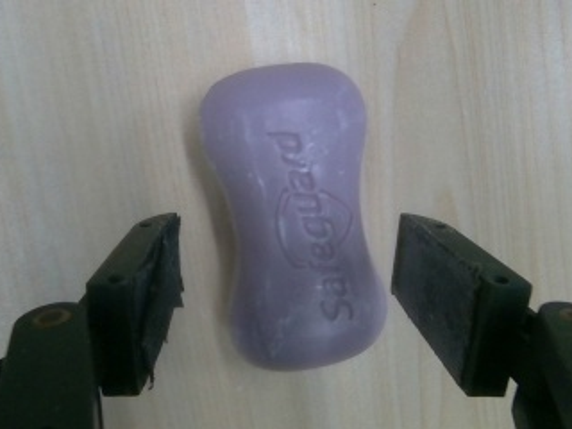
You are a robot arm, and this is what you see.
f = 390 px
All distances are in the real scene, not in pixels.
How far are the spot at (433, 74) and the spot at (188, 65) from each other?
9.1 centimeters.

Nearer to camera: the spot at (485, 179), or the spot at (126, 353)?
The spot at (126, 353).

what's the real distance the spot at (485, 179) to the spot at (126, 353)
15.0 centimeters.

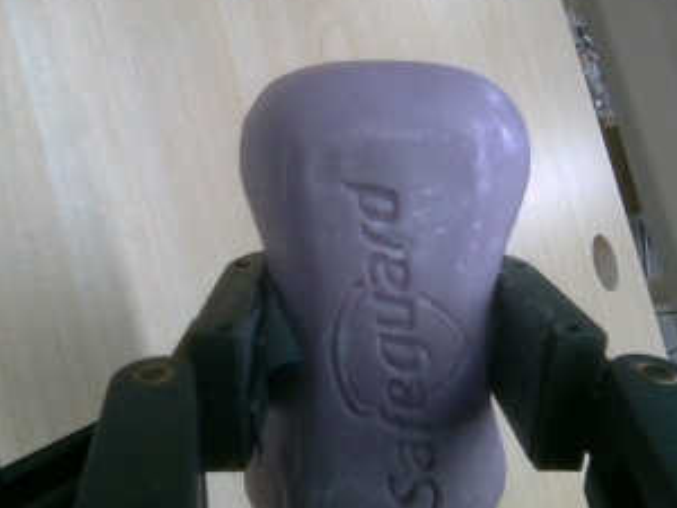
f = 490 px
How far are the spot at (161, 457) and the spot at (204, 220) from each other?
14.3 centimeters.

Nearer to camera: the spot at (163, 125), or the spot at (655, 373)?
The spot at (655, 373).

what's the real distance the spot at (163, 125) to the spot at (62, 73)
3.6 centimeters.

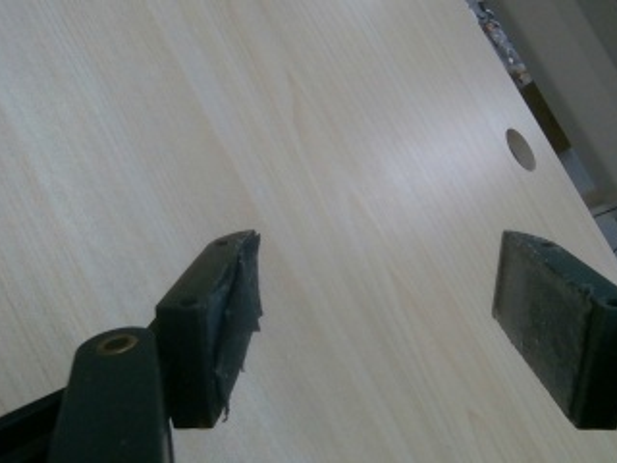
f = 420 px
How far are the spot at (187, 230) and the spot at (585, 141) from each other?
119.8 centimeters.

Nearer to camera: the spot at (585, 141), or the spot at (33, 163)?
The spot at (33, 163).

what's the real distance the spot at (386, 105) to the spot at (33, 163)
22.9 centimeters.

